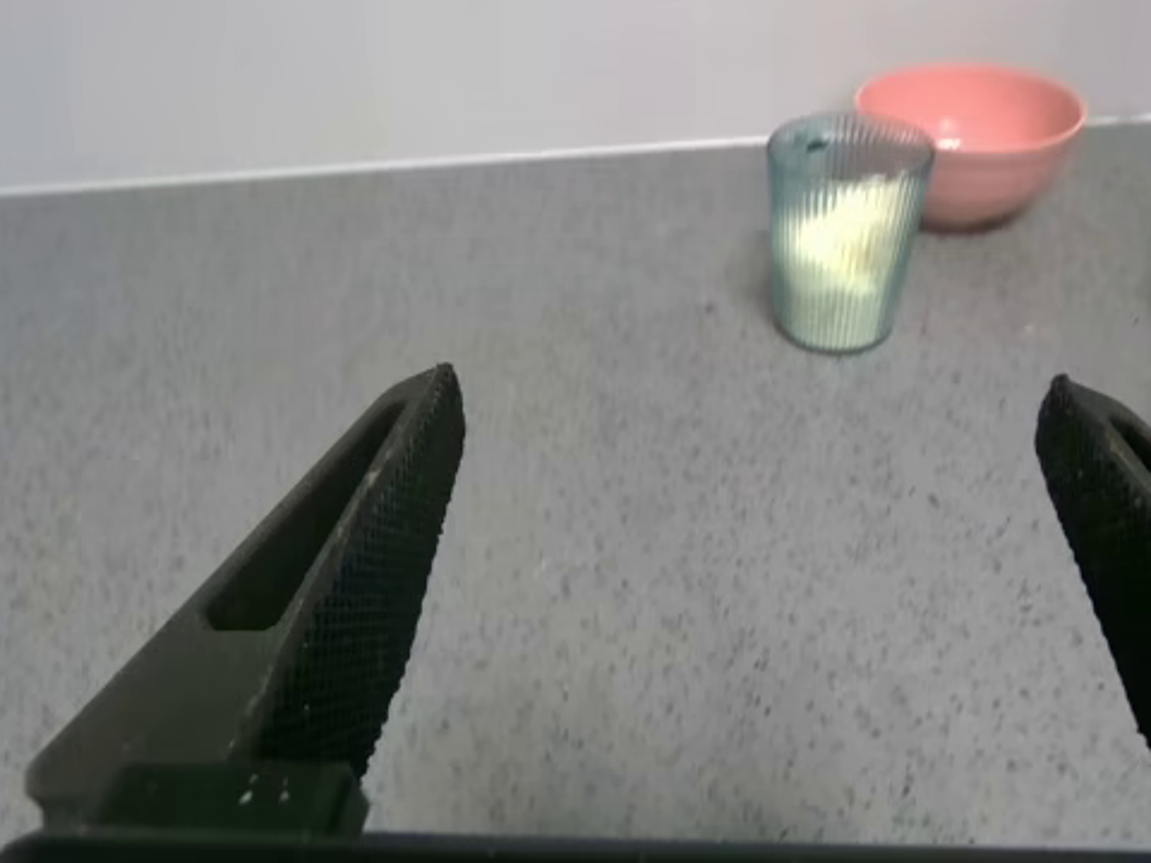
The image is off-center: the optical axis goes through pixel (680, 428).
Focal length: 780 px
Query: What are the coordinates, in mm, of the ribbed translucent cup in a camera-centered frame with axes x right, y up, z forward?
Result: [96, 151, 433]
